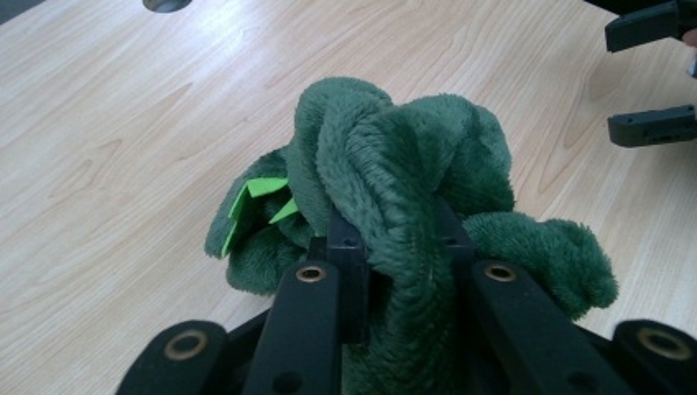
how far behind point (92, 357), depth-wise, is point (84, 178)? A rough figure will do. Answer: 5 cm
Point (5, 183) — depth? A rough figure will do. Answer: 25 cm
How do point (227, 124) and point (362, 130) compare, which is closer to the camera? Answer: Point (362, 130)
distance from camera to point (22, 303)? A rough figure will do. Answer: 22 cm
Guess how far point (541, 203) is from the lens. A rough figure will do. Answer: 25 cm
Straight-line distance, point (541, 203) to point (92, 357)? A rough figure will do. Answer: 30 cm
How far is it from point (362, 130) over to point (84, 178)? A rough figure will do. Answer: 26 cm
